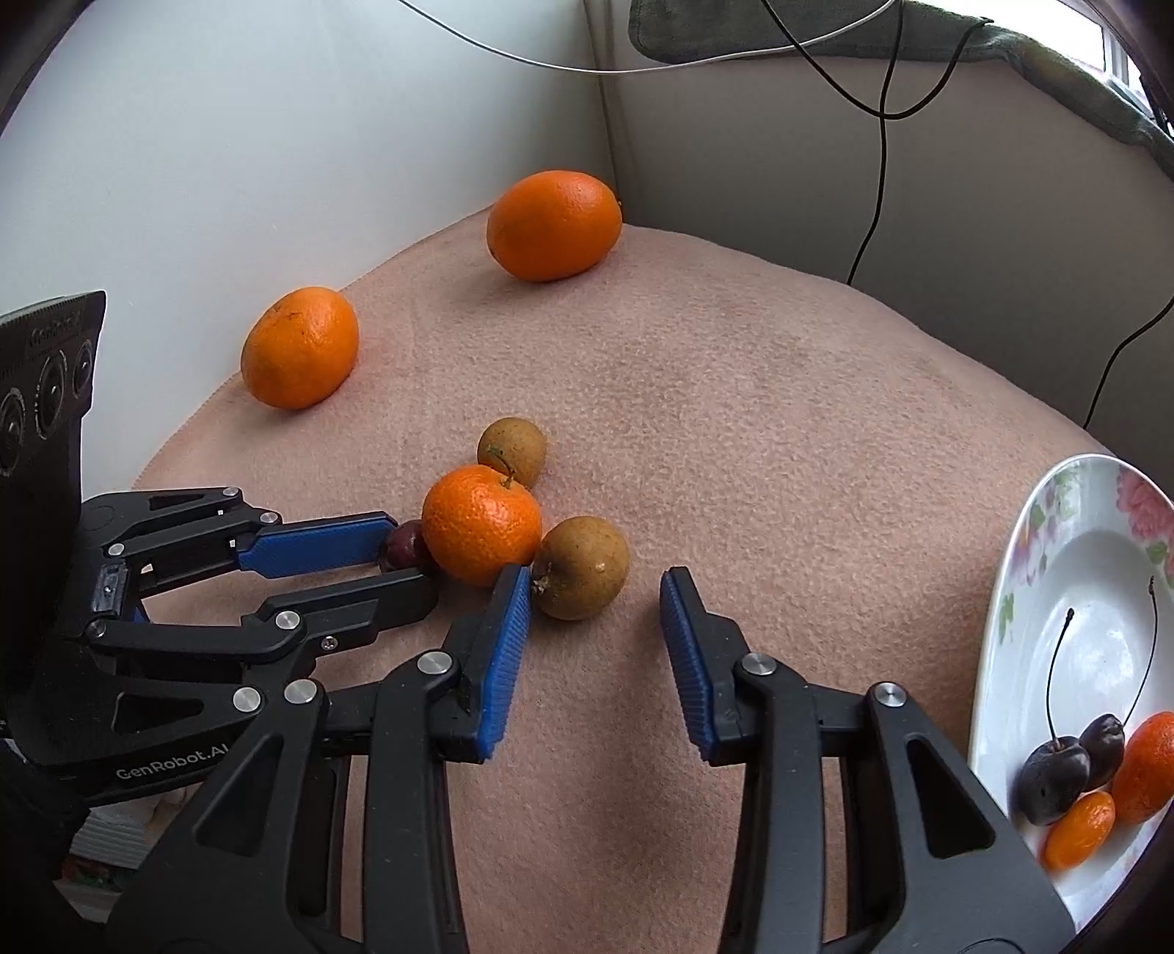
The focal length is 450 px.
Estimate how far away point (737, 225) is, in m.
0.351
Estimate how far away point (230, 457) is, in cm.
19.8
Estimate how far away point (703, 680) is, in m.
0.075
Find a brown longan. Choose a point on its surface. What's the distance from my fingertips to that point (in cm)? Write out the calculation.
Where the fingertips would meet: pixel (594, 589), depth ≈ 12.9 cm
Brown longan: pixel (582, 567), depth ≈ 11.2 cm
Ahead = object depth - fingertip depth = 11.2 - 12.9 = -1.7 cm
Right of the fingertips ≈ -0.3 cm
Down from the fingertips ≈ -1.1 cm
Distance = sqrt(ahead^2 + right^2 + down^2) = sqrt((-1.7)^2 + (-0.3)^2 + (-1.1)^2) = 2.0 cm
